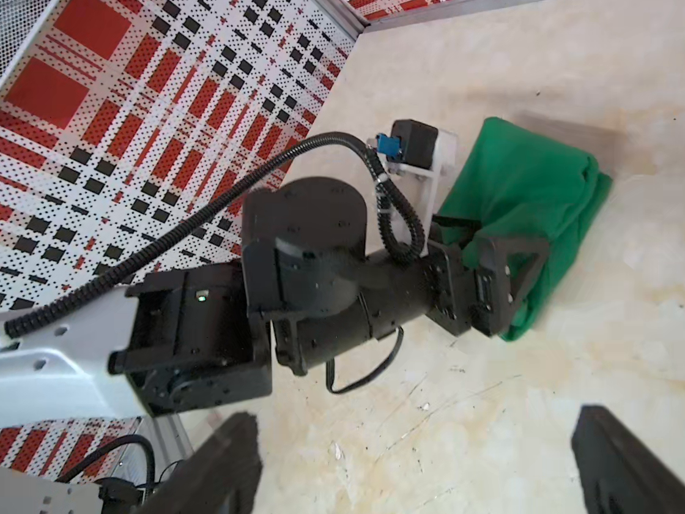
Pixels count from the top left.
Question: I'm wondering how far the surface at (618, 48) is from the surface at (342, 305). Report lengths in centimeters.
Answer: About 36.2 cm.

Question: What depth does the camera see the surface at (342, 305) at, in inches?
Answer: I'd estimate 10.0 in.

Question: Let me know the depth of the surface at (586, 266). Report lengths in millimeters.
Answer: Approximately 314 mm.

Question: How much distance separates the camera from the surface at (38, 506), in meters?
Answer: Approximately 0.426 m.

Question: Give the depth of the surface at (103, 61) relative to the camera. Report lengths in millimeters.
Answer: Roughly 670 mm from the viewpoint.

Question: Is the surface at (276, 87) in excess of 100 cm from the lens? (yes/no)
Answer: No.

